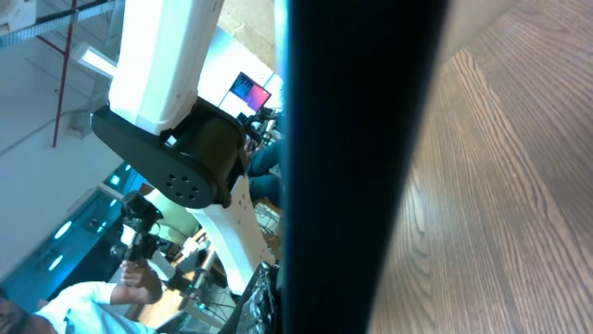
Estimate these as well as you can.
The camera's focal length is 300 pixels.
> At what distance from the camera does point (202, 210) appear?
roughly 321 mm
> Range to point (460, 166)?
roughly 463 mm
> Camera distance of point (35, 49)?
roughly 3374 mm
> what's the real distance point (199, 173) to point (222, 236)
roughly 113 mm
